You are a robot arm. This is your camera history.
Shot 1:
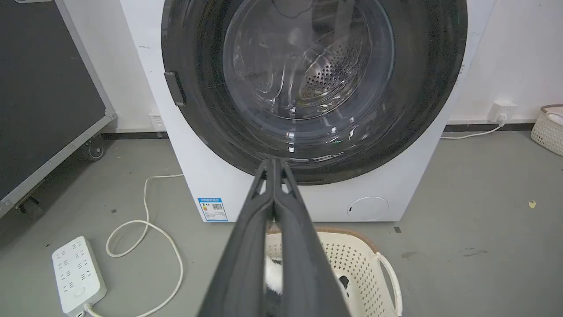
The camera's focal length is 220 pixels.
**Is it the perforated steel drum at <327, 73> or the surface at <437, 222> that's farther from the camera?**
The surface at <437, 222> is deeper.

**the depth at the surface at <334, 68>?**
Roughly 16.7 inches from the viewpoint.

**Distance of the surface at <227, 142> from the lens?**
Somewhere near 17.7 inches.

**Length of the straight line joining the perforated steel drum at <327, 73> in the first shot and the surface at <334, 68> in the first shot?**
Around 0.6 inches, point to point.

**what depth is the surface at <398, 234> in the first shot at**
Looks like 25.4 inches.

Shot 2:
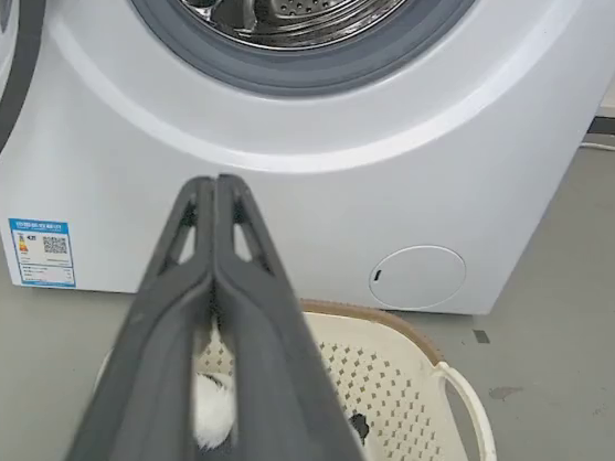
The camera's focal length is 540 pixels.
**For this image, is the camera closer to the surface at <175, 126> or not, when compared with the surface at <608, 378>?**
yes

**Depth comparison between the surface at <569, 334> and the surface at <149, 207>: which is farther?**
The surface at <569, 334> is farther.

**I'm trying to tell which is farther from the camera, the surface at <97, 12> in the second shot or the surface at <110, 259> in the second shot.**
I'd go with the surface at <110, 259> in the second shot.

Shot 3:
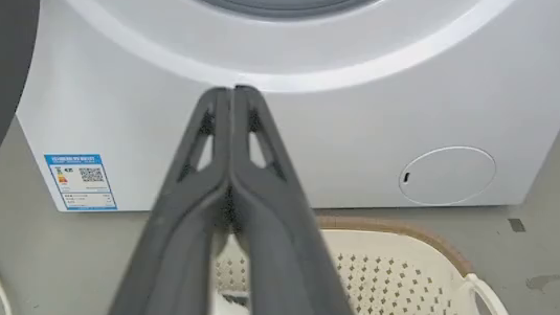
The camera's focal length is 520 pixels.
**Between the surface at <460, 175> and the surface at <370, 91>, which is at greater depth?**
The surface at <460, 175> is the farther one.

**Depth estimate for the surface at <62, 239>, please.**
Roughly 27.1 inches from the viewpoint.

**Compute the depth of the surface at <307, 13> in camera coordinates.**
19.1 inches or so.

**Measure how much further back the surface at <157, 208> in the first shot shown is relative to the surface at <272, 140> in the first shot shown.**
The surface at <157, 208> in the first shot shown sits 11.8 inches further back.

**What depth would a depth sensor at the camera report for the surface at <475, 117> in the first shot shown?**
40.0 inches, roughly.

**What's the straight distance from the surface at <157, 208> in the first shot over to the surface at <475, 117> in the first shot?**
Roughly 57.9 inches in a straight line.

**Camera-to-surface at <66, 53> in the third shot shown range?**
That's 19.2 inches.

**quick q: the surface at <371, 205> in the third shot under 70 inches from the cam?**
yes

